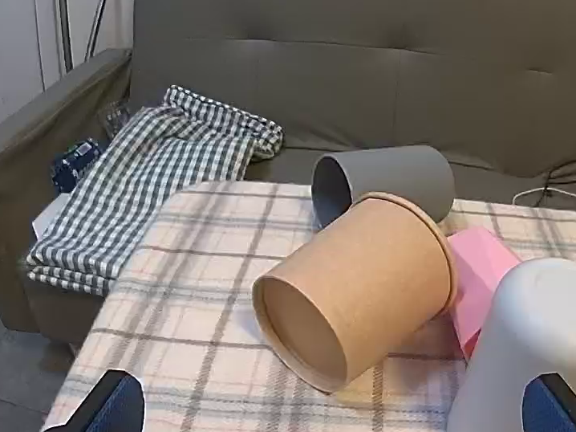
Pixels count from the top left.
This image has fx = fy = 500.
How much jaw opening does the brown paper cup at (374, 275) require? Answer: 7.2 centimeters
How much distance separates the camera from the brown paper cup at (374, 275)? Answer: 24.6 centimeters
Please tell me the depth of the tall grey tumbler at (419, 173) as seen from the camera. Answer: 37.7 centimeters
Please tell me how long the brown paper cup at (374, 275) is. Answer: 11.7 centimeters
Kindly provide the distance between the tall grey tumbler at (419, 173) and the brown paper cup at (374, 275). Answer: 15.6 centimeters
